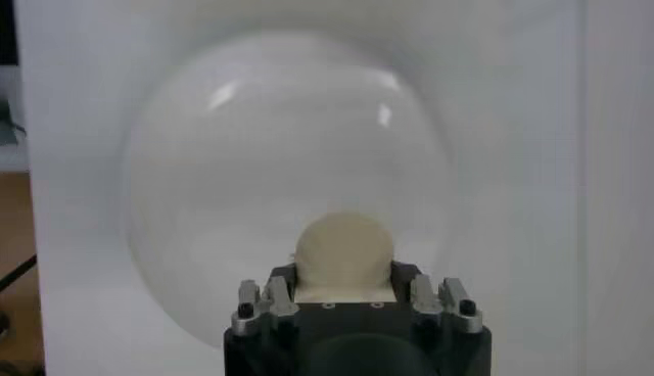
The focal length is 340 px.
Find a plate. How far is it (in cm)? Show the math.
Location: (205, 184)
Opposite edges: (131, 224), (429, 124)
Apparent size = √((429 - 131)² + (224 - 124)²) = 314 px
Actual size ≈ 30.4 cm
Depth = focal length · actual size / apparent size = 340 · 30.4 / 314 = 32.9 cm
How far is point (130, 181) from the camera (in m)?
0.298
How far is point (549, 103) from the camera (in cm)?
39.9
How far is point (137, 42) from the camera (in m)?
0.309
